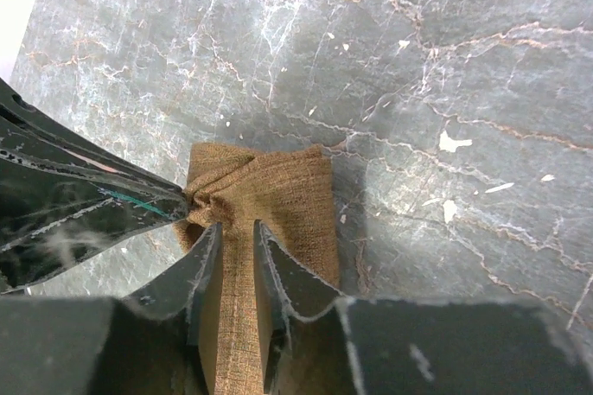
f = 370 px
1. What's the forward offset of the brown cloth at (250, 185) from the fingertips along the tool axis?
Around 2.3 cm forward.
